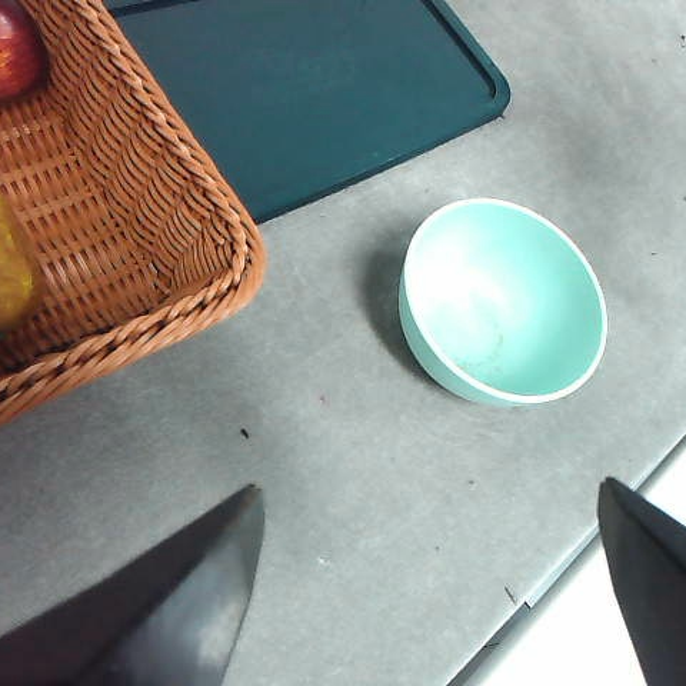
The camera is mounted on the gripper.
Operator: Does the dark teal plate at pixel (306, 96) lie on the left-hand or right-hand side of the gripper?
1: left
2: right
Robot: 1
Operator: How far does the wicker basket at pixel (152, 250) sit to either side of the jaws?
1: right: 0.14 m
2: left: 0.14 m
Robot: 2
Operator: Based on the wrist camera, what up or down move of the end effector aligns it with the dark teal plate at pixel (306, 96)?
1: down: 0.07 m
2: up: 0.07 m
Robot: 2
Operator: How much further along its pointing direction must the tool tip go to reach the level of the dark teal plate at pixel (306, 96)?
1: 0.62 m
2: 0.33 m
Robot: 2
